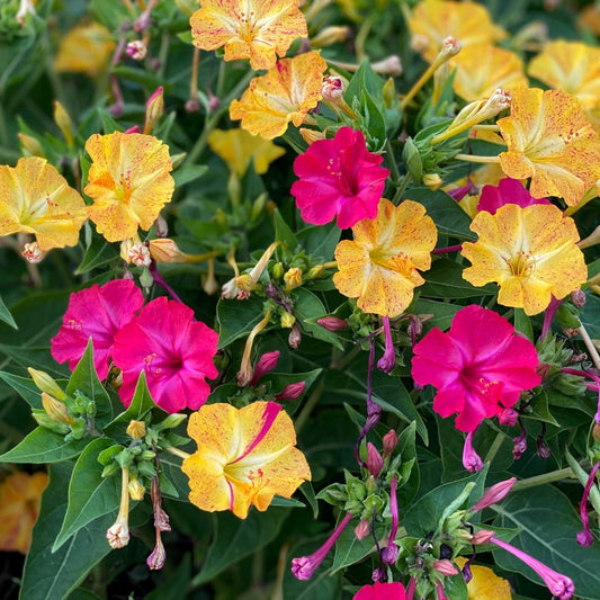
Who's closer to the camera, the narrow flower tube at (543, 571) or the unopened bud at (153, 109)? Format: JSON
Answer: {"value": "narrow flower tube"}
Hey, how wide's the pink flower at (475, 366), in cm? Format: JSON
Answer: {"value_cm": 3.8}
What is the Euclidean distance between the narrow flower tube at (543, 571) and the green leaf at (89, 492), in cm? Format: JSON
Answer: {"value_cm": 13.6}
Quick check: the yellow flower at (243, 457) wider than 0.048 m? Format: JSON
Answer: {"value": false}
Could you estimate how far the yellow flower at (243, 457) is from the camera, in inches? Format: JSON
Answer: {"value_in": 14.8}
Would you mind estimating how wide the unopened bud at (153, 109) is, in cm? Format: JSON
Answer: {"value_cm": 0.6}
